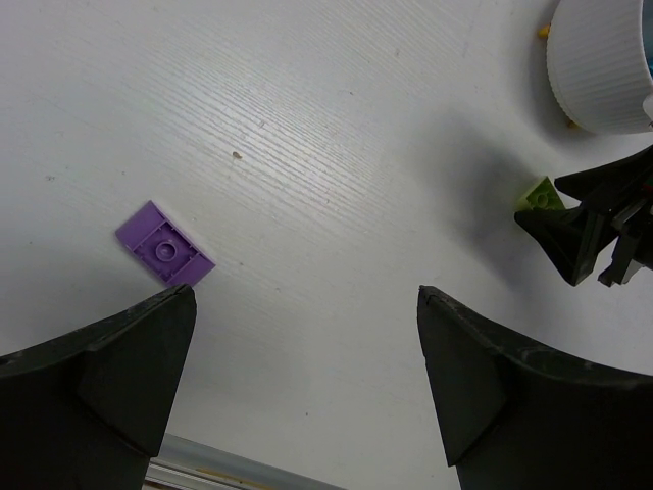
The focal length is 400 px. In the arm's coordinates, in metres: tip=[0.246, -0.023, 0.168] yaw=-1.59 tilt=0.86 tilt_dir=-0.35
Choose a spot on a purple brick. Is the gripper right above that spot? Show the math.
Purple brick: at (165, 243)
Spot straight below the gripper: (238, 254)
Gap right in the image ~ -0.050 m
Gap up in the image ~ 0.010 m
Image right, in the arm's axes = (cos(yaw), sin(yaw)) = (cos(-1.59), sin(-1.59)) = (-0.019, -1.000)
Image up, in the arm's axes = (-sin(yaw), cos(yaw)) = (1.000, -0.019)
Move = gap right * image right + gap up * image up = -0.050 * (-0.019, -1.000) + 0.010 * (1.000, -0.019) = (0.011, 0.050) m
Goal = tip + move = (0.246, -0.023) + (0.011, 0.050) = (0.257, 0.027) m
Distance to move = sqrt(0.011**2 + 0.050**2) = 0.051 m
Lined up (within 0.02 m)? 0.051 >= 0.02, so no
